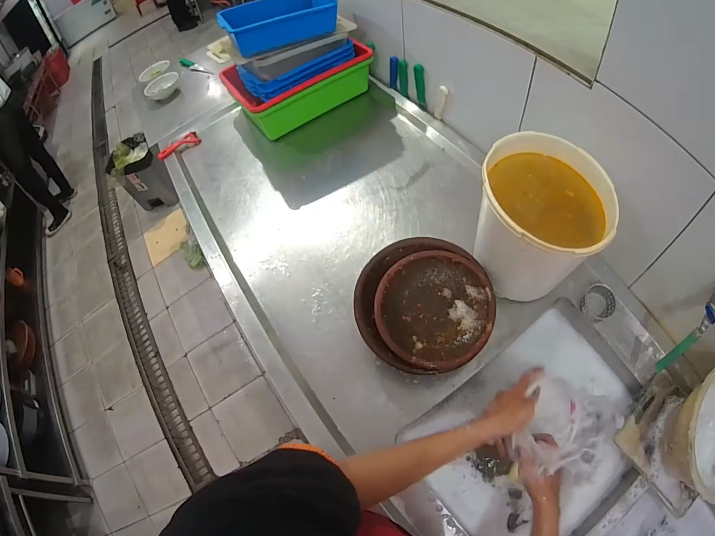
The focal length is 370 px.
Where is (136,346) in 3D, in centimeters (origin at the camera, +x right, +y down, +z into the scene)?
(-117.2, 41.7, 168.5)

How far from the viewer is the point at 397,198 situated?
2.779 ft

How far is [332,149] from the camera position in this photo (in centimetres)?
95.5

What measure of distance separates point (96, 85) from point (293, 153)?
13.544 ft

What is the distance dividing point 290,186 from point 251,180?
4.64 inches

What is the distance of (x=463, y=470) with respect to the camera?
0.615 m

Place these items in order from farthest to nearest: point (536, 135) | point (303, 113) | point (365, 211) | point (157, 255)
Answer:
point (157, 255)
point (303, 113)
point (365, 211)
point (536, 135)

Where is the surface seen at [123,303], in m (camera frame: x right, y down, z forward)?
(-1.346, 0.206, 1.818)

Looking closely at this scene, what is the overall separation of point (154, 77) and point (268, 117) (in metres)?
0.775

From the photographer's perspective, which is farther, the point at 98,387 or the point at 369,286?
the point at 98,387

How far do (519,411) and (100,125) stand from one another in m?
3.911

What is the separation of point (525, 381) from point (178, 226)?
2036 mm

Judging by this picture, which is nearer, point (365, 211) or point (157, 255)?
point (365, 211)

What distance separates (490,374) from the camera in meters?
0.686

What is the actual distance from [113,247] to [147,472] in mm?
1432

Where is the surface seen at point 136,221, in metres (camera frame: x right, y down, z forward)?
(-1.442, -0.301, 2.103)

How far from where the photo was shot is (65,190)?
2315 mm

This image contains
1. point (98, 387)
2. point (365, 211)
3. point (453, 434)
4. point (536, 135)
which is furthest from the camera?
point (98, 387)

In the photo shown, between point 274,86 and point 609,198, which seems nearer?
point 609,198

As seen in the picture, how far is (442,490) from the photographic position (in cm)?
59.3

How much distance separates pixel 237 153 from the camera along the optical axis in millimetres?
991

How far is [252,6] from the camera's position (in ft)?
2.634

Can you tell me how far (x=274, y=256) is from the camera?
81.1cm
